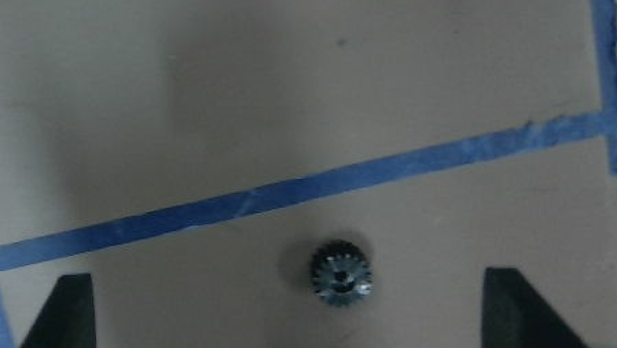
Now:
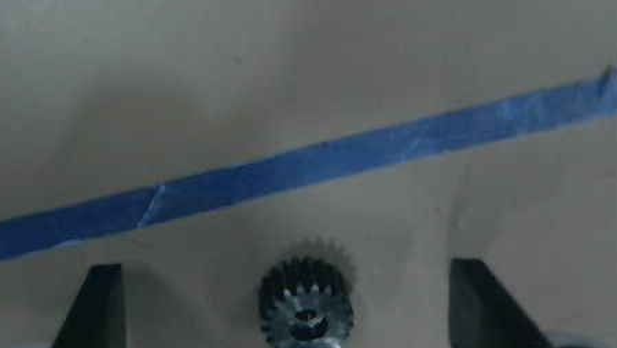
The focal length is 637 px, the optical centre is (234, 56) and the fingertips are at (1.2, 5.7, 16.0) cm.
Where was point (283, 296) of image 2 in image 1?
[328, 261]
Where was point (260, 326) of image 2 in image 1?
[312, 282]
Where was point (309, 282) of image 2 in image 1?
[344, 254]
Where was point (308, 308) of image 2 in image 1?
[343, 270]
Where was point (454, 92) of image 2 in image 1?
[435, 134]
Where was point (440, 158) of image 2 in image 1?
[426, 176]
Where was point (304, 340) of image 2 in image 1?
[340, 292]
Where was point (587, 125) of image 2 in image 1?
[517, 157]
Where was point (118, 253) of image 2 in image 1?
[222, 235]
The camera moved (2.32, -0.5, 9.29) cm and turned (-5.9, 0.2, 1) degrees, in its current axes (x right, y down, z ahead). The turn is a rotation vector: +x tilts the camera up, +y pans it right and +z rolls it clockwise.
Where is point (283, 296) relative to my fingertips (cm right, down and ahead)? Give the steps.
Match in image 1: (328, 261)
Lens distortion: small
Corrected for the turn = (328, 261) rotated by (5.9, -0.2, -1) degrees = (326, 189)
Shift in y = 189 − 296 = -107 px
Pixels from centre = 189 − 56 = 133 px
Depth = (focal length × move down − pixels from centre × move ahead) / shift = (637 × (-0.5) − 133 × 9.29) / (-107) = (-318.5 − 1235.57) / (-107) = -1554.07 / (-107) = 14.5 cm
Right of the camera = (x − centre x) × depth / focal length = (283 − 234) × 14.5 / 637 = 1.1 cm
Down from the camera = (y − centre y) × depth / focal length = (296 − 56) × 14.5 / 637 = 5.5 cm
From the fingertips = (right, down, depth) − fingertips = (1.1, 5.5, 14.5) − (1.2, 5.7, 16.0) = (-0.1, -0.2, -1.5) cm
Between the fingers? yes
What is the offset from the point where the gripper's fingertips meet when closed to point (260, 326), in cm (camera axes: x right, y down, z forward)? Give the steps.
Match in image 1: (312, 282)
Lens distortion: small
Corrected for the turn = (312, 282) rotated by (5.9, -0.2, -1) degrees = (311, 209)
Shift in y = 209 − 326 = -117 px
Pixels from centre = 209 − 56 = 153 px
Depth = (focal length × move down − pixels from centre × move ahead) / shift = (637 × (-0.5) − 153 × 9.29) / (-117) = (-318.5 − 1421.37) / (-117) = -1739.87 / (-117) = 14.9 cm
Right of the camera = (x − centre x) × depth / focal length = (260 − 234) × 14.9 / 637 = 0.6 cm
Down from the camera = (y − centre y) × depth / focal length = (326 − 56) × 14.9 / 637 = 6.3 cm
From the fingertips = (right, down, depth) − fingertips = (0.6, 6.3, 14.9) − (1.2, 5.7, 16.0) = (-0.6, 0.6, -1.1) cm
Between the fingers? yes
